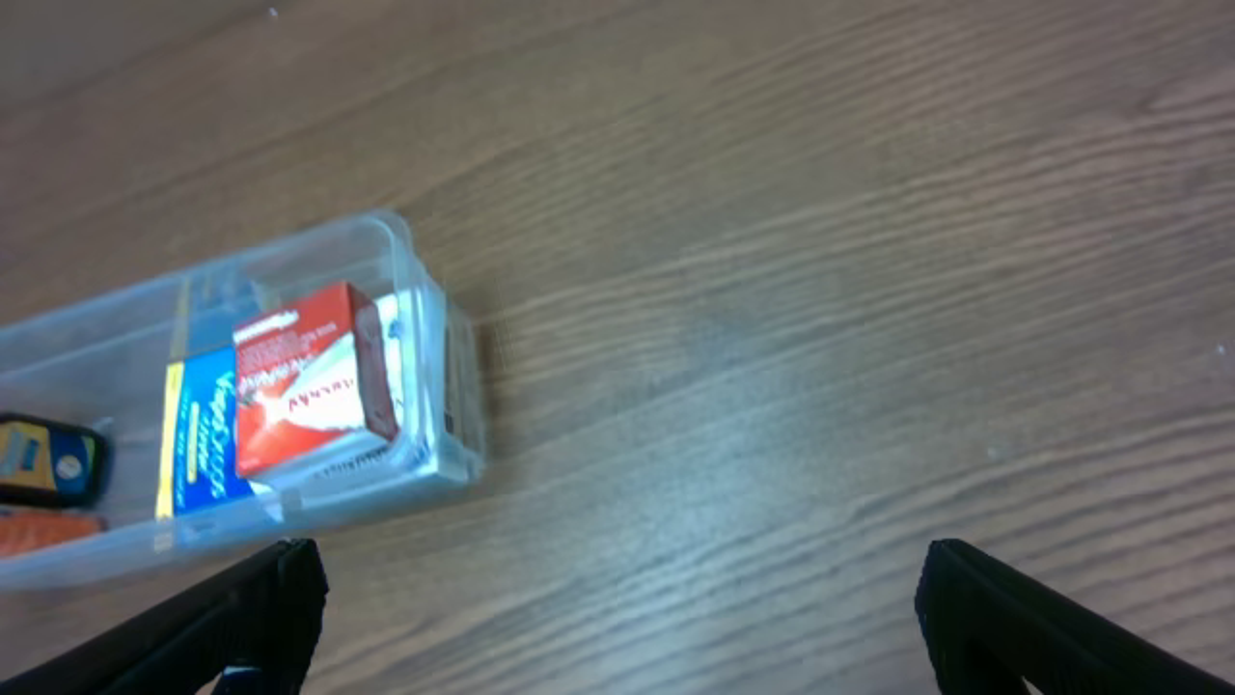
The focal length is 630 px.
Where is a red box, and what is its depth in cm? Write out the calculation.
Position in the image: (315, 408)
Edge pixels: (239, 395), (385, 371)
Apparent size = √((385 - 239)² + (395 - 371)²) = 148 px
Real size ≈ 7.3 cm
Distance = focal length × real size / apparent size = 630 × 7.3 / 148 = 31.1 cm
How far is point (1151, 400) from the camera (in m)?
0.292
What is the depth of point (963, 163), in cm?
35.5
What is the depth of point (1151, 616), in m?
0.264
